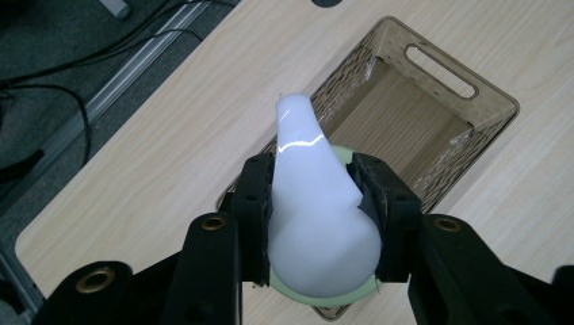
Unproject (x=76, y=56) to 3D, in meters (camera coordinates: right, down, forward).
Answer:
(-0.853, -0.432, 1.180)

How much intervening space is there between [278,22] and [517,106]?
0.290m

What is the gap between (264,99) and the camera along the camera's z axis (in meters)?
0.379

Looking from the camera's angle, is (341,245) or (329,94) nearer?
(341,245)

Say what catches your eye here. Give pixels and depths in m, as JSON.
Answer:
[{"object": "basket", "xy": [474, 87], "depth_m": 0.282}]

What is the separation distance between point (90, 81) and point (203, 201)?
1096 mm

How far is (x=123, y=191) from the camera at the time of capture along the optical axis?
388mm

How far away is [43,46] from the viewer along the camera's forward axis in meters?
1.208

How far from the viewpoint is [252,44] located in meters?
0.394

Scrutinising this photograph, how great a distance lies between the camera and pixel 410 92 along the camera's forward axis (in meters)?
0.354

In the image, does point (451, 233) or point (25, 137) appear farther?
point (25, 137)

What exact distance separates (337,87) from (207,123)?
173 millimetres

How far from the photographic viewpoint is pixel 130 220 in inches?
14.98

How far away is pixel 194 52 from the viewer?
0.404m

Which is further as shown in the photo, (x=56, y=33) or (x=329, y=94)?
(x=56, y=33)

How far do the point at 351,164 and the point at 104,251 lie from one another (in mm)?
385

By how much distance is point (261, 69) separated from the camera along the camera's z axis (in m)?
0.386

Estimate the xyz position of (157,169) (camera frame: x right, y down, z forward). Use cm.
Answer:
(-17.0, 0.9, 38.5)
